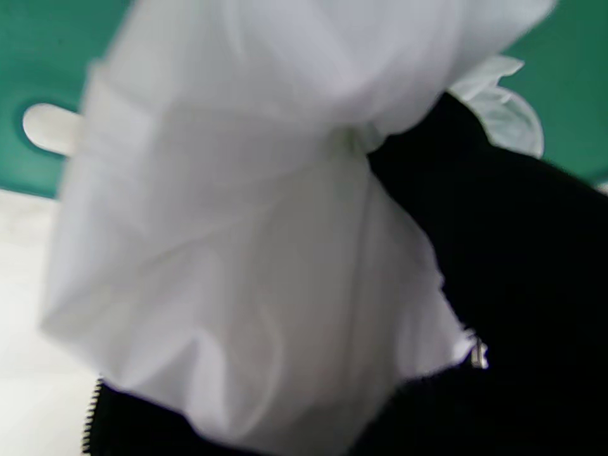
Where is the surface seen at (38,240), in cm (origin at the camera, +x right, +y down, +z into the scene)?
(-23.4, 1.1, 31.7)

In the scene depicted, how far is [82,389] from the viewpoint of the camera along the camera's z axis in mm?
328

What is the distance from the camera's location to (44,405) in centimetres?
30.9

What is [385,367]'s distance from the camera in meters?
0.092

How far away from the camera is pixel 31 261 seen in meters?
0.313

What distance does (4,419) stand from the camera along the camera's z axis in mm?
292

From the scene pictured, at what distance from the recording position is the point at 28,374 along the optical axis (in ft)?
0.999

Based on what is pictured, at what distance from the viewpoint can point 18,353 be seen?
30.2 centimetres

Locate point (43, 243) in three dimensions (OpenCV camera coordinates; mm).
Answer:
(-232, 14, 319)

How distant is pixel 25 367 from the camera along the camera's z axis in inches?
11.96

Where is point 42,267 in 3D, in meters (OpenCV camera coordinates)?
(-0.232, 0.035, 0.317)

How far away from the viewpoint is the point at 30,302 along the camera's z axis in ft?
1.017
